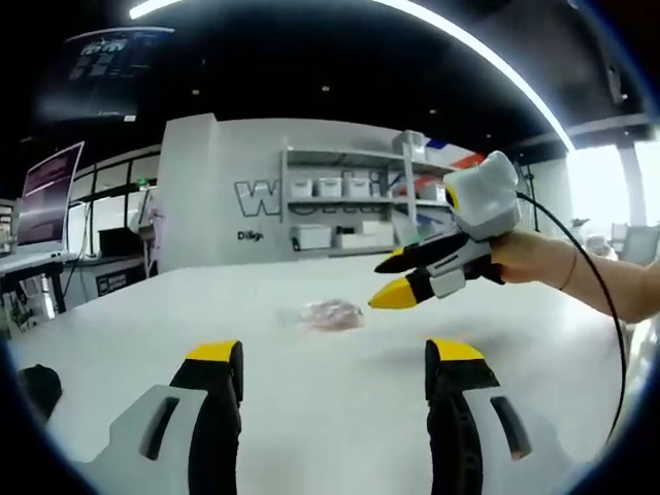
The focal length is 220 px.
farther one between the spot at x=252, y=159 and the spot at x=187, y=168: the spot at x=252, y=159
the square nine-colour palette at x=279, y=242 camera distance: square nine-colour palette not found
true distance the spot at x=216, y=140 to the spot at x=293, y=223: 174 centimetres
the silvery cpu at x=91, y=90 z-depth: silvery cpu not found
